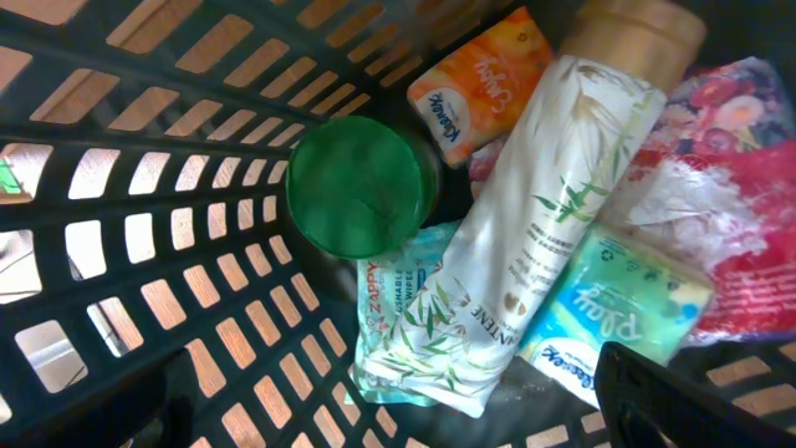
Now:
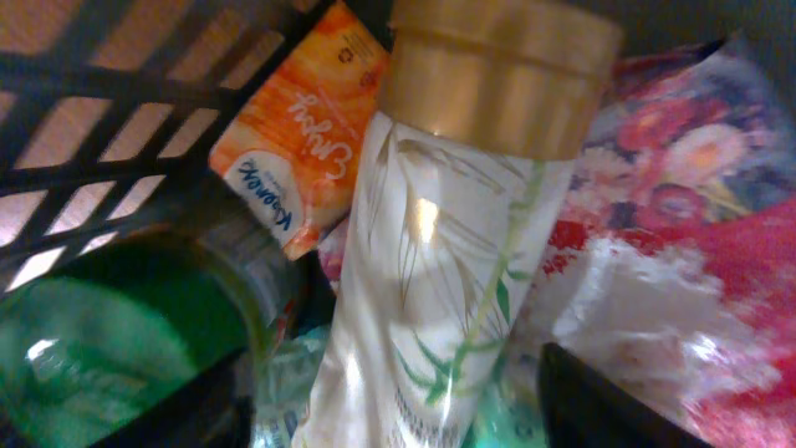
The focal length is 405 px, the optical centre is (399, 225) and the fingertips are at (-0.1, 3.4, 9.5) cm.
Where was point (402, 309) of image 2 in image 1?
[555, 163]
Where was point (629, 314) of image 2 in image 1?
[679, 202]
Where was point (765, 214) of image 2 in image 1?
[770, 149]
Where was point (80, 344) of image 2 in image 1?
[349, 162]
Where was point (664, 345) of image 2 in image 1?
[700, 218]
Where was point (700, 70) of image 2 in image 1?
[743, 63]
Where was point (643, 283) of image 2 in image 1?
[691, 186]
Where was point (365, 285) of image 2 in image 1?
[519, 163]
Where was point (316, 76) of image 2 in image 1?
[500, 47]
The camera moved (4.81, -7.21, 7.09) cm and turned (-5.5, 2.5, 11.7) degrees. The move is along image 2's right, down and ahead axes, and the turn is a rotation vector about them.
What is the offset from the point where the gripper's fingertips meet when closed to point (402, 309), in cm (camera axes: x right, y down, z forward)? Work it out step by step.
In image 1: (555, 163)
Lens distortion: small
With the camera's turn undone = (555, 163) rotated by (5.5, -2.5, -11.7) degrees = (519, 95)
Parallax in y = 95 - 309 = -214 px
Pixels from centre = 95 - 225 = -130 px
Depth = (focal length * move down - pixels from centre * move ahead) / parallax = (405 * (-7.21) - (-130) * 7.09) / (-214) = (-2920.05 - (-921.7)) / (-214) = -1998.35 / (-214) = 9.3 cm
Right of the camera = (x - centre x) * depth / focal length = (402 - 399) * 9.3 / 405 = 0.1 cm
Down from the camera = (y - centre y) * depth / focal length = (309 - 225) * 9.3 / 405 = 1.9 cm
From the fingertips = (right, down, depth) - fingertips = (0.1, 1.9, 9.3) - (-0.1, 3.4, 9.5) = (0.2, -1.5, -0.2) cm
If I closed now, would that point be between the fingertips? maybe
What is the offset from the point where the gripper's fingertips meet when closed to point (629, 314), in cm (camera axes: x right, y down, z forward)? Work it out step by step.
In image 1: (679, 202)
Lens distortion: small
With the camera's turn undone = (679, 202) rotated by (5.5, -2.5, -11.7) degrees = (644, 110)
Parallax in y = 110 - 314 = -204 px
Pixels from centre = 110 - 225 = -115 px
Depth = (focal length * move down - pixels from centre * move ahead) / parallax = (405 * (-7.21) - (-115) * 7.09) / (-204) = (-2920.05 - (-815.35)) / (-204) = -2104.7 / (-204) = 10.3 cm
Right of the camera = (x - centre x) * depth / focal length = (629 - 399) * 10.3 / 405 = 5.8 cm
Down from the camera = (y - centre y) * depth / focal length = (314 - 225) * 10.3 / 405 = 2.3 cm
From the fingertips = (right, down, depth) - fingertips = (5.8, 2.3, 10.3) - (-0.1, 3.4, 9.5) = (5.9, -1.1, 0.8) cm
If I closed now, would that point be between the fingertips? no
